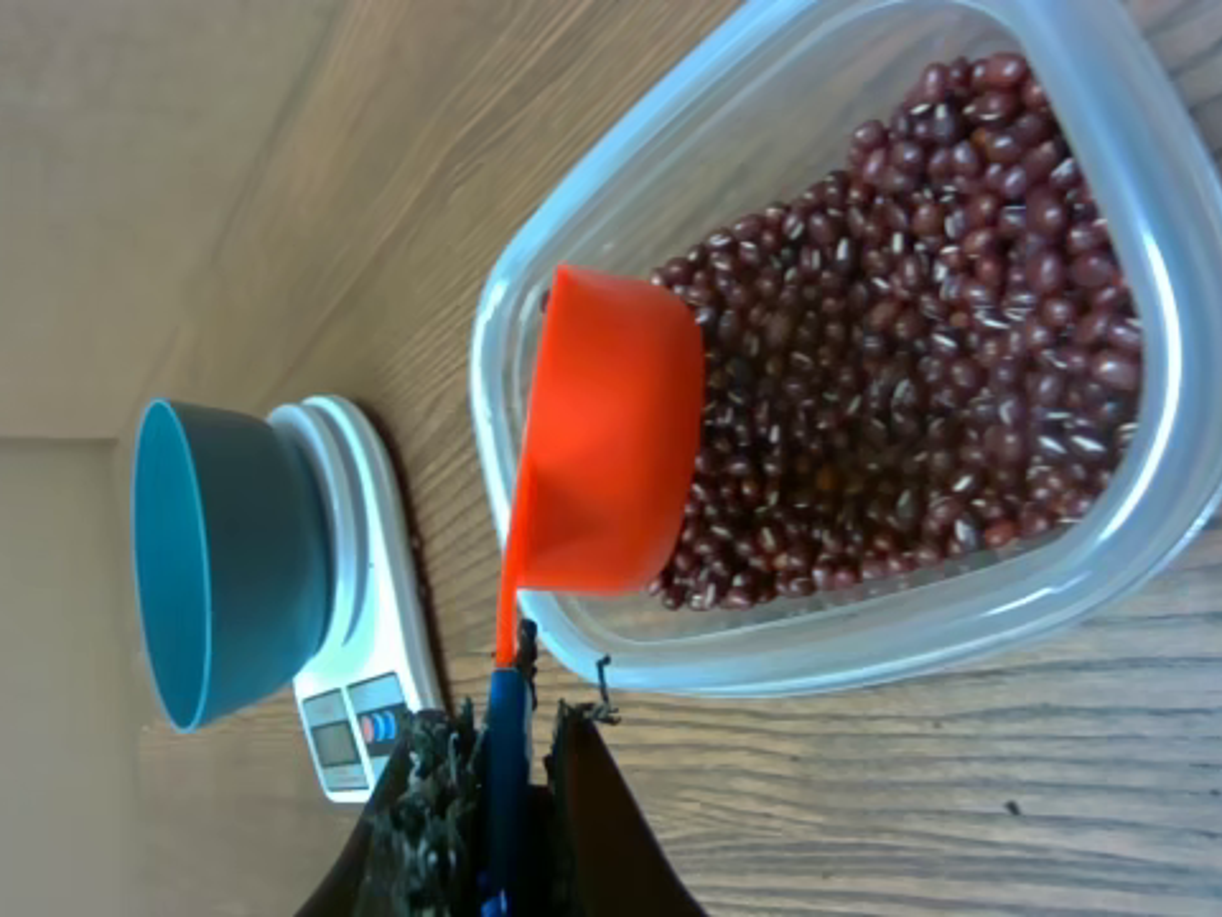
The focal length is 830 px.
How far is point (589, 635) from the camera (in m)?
0.201
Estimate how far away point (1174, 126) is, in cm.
10.3
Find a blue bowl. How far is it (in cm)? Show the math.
Position in the image: (235, 569)
Edges: (222, 411), (242, 706)
Apparent span = √((242 − 222)² + (706 − 411)²) = 296 px
Real span ≈ 13.9 cm
Distance = focal length × real span ÷ apparent span = 830 × 13.9 ÷ 296 = 39.0 cm
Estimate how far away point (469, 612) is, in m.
0.378
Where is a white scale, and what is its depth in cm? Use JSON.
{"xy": [365, 683], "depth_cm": 42.0}
